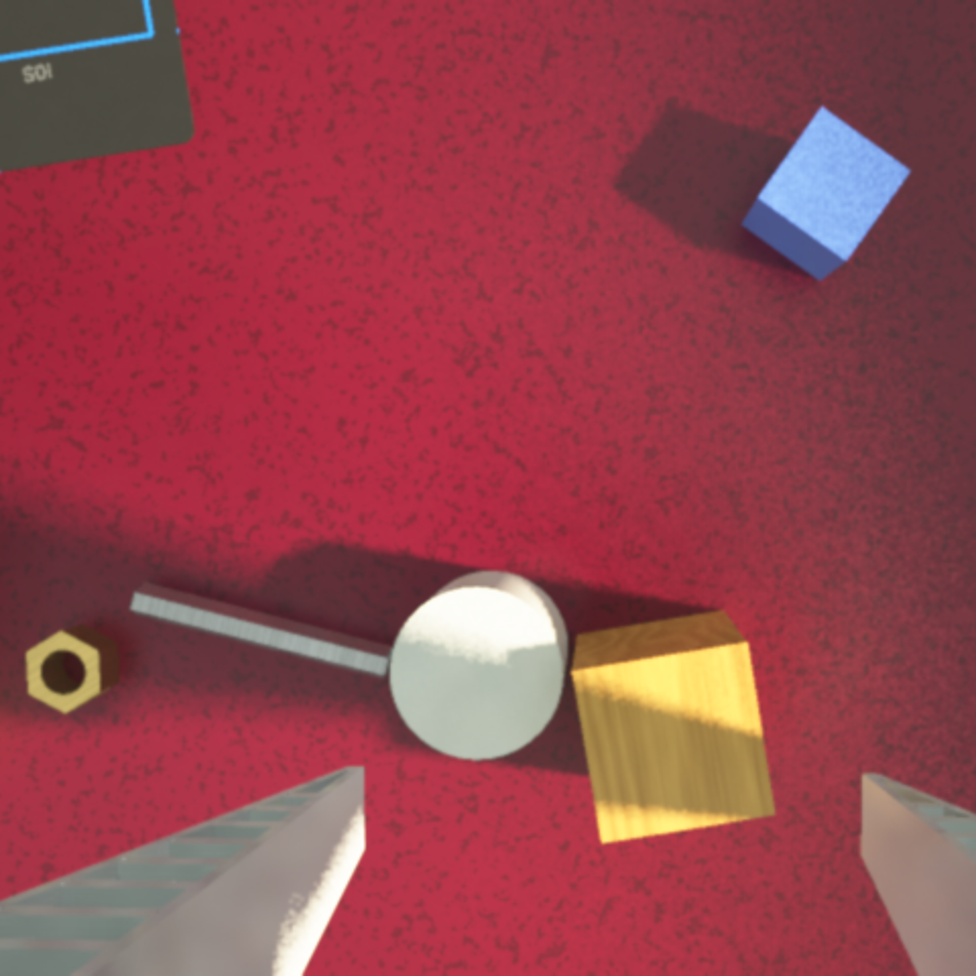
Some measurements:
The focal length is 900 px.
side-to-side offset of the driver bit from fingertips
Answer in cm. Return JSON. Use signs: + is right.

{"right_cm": -8}

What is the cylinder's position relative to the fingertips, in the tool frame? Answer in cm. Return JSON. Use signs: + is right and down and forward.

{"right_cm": -3, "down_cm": -2, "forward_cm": 2}

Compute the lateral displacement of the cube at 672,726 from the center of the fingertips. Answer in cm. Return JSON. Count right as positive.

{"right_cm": 1}

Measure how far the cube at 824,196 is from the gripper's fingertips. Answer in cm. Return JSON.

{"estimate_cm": 13}

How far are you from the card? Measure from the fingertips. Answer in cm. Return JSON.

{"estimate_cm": 20}

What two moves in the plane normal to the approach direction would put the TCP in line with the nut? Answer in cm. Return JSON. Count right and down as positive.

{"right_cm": -13, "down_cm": -1}

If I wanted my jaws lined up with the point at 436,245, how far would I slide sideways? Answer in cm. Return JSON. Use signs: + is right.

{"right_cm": -4}

